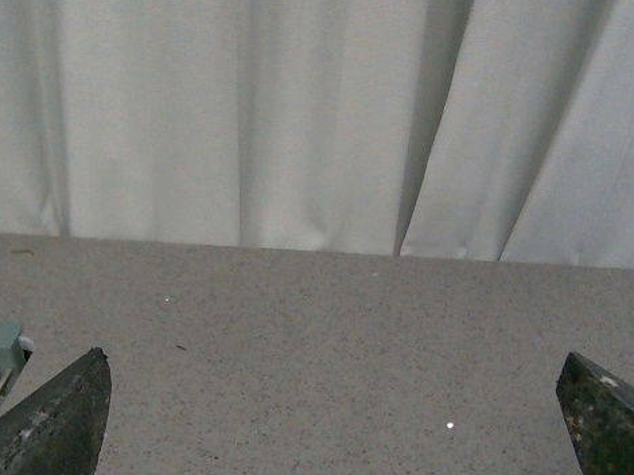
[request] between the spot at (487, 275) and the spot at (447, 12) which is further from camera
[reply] spot at (487, 275)
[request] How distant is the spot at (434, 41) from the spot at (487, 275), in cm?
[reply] 27.5
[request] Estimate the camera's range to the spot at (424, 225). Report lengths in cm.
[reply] 63.7
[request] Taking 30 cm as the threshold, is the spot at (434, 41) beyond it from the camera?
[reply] Yes.
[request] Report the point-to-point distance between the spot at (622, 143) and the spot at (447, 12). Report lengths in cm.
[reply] 23.3
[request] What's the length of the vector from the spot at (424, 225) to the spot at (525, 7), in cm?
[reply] 24.0
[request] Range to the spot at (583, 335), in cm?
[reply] 57.0
